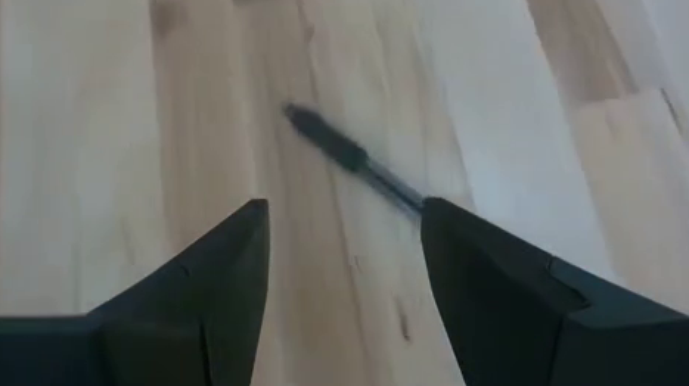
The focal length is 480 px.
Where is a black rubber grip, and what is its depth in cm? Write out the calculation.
Location: (313, 127)
Edge pixels: (287, 108), (363, 166)
Span in the image = √((363 - 287)² + (166 - 108)²) = 96 px
Actual span ≈ 4.4 cm
Depth = focal length · actual span / span in the image = 480 · 4.4 / 96 = 22.0 cm
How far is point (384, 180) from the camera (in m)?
0.20
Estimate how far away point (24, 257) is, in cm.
22.3
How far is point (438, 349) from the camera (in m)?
0.18
